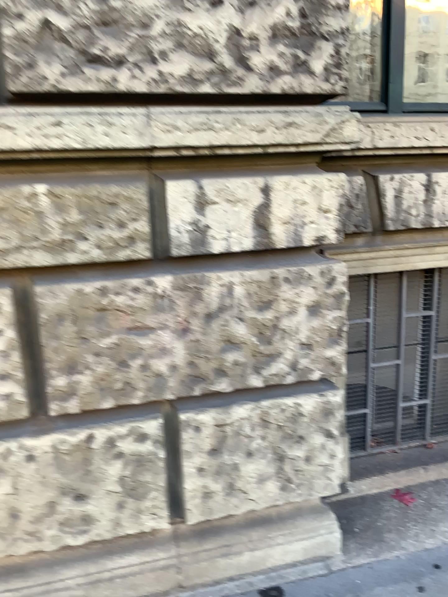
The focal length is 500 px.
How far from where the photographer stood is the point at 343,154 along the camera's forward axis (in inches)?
79.5

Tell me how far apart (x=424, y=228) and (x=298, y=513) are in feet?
4.37

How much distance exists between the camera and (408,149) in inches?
81.6

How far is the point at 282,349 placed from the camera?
182 centimetres

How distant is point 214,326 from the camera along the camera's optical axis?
1.74m

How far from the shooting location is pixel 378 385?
8.40 feet

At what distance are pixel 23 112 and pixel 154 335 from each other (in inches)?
31.4

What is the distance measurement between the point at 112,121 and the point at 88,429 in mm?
1016

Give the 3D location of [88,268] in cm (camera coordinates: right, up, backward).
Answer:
(-44, 8, -162)

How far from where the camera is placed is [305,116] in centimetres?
165

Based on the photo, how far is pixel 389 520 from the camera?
2248mm

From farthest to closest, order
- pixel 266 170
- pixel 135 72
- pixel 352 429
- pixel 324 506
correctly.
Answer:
pixel 352 429 > pixel 324 506 > pixel 266 170 > pixel 135 72

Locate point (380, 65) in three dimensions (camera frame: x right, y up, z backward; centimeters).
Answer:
(75, 109, -238)

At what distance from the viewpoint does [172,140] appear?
155 cm

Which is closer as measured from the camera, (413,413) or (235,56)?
(235,56)

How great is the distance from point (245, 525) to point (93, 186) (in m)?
1.41

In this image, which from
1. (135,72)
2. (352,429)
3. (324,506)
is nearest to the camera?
(135,72)

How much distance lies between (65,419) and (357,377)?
1478 mm

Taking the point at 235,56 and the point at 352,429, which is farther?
the point at 352,429

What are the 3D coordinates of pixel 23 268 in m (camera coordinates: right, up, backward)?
(-0.63, 0.07, -1.56)

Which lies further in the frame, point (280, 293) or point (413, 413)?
point (413, 413)

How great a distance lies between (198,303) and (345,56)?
0.97 meters

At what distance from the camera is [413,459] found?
102 inches
